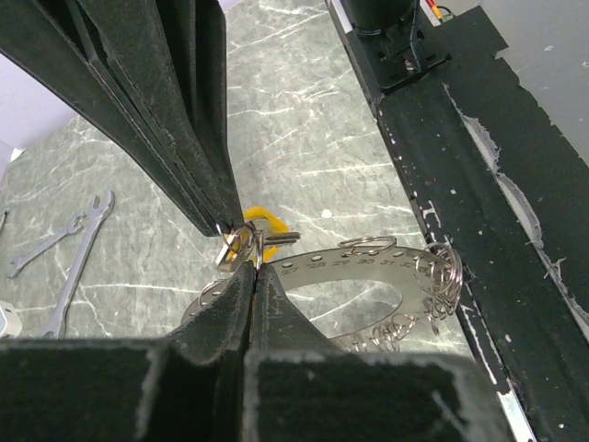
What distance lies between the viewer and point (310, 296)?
0.347m

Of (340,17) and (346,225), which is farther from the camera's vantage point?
(340,17)

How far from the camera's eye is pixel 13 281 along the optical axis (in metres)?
0.586

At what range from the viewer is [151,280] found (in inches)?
17.61

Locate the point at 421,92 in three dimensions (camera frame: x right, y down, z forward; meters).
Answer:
(0.120, -0.121, 0.380)

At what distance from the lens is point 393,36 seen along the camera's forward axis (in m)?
0.410

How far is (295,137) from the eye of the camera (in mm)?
435

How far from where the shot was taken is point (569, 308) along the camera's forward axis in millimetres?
257

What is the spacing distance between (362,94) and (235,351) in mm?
388

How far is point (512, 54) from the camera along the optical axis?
0.351 meters

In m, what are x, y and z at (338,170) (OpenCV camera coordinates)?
(0.042, -0.049, 0.391)

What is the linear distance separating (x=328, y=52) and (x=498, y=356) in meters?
0.363

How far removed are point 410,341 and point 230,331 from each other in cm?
24.4

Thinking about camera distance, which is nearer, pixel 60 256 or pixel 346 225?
pixel 346 225

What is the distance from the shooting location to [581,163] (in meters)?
0.289

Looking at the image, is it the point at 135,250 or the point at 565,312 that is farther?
the point at 135,250

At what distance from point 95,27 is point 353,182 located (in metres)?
0.305
